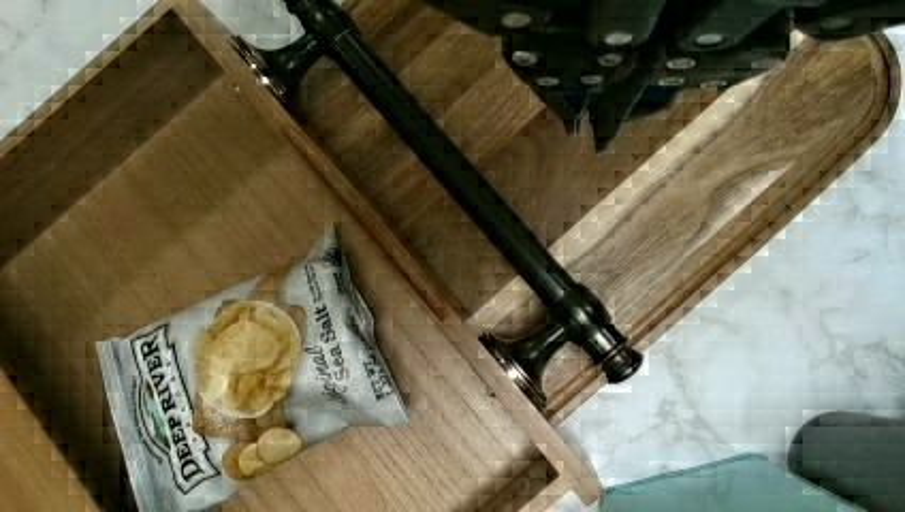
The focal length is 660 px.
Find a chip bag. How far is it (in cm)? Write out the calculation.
Location: (250, 376)
Opposite edges: (118, 431), (372, 323)
Size in the image = √((372 - 118)² + (431 - 323)²) = 276 px
True size ≈ 17.1 cm
Depth = focal length · true size / size in the image = 660 · 17.1 / 276 = 40.9 cm
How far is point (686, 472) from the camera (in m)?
0.42
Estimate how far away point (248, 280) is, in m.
0.41
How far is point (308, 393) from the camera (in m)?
0.38
